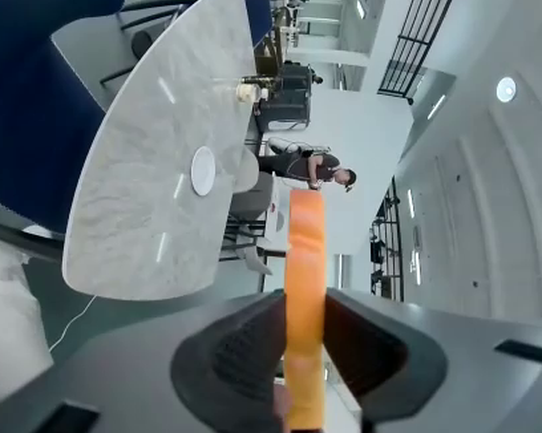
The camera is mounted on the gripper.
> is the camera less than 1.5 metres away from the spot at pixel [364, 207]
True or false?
false
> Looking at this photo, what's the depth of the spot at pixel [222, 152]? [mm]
804 millimetres
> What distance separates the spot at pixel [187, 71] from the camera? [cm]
44.1 centimetres
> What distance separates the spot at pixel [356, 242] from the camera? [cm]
342.9 centimetres
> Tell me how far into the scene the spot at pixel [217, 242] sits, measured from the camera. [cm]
87.0 centimetres
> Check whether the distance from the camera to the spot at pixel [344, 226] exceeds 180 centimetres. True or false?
true
